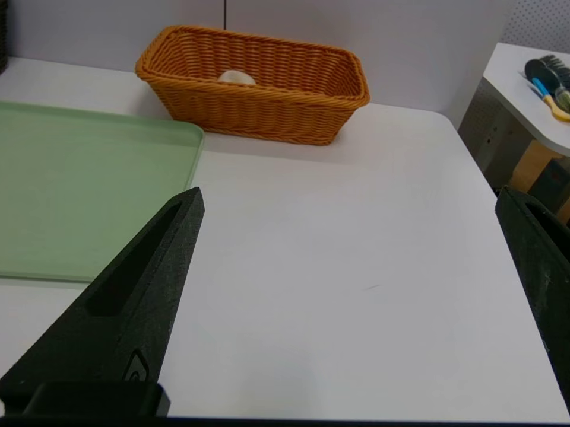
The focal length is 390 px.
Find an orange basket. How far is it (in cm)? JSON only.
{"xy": [265, 107], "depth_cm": 48.2}
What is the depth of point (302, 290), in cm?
35.4
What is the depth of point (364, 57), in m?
0.632
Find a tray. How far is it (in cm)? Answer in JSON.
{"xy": [51, 178], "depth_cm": 40.7}
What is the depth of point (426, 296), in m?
0.372
